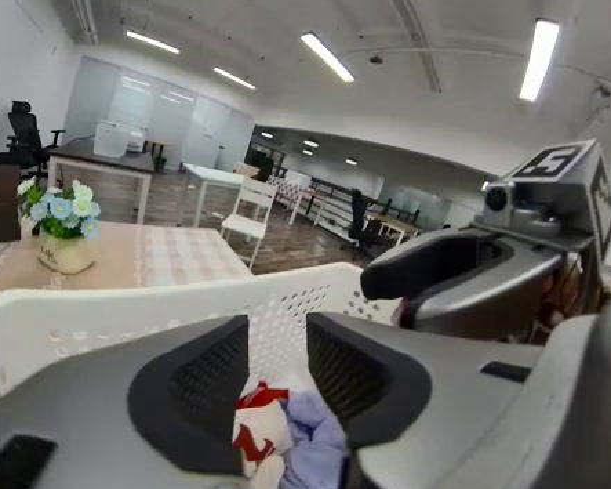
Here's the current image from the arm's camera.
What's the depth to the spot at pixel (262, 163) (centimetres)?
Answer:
Roughly 480 centimeters
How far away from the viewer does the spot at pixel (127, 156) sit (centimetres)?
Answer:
Roughly 129 centimeters
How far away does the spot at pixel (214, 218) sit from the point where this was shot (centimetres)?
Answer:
Roughly 281 centimeters
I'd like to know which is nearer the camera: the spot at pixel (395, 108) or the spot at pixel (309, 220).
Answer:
The spot at pixel (395, 108)
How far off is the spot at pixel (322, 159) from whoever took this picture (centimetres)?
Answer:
Roughly 545 centimeters
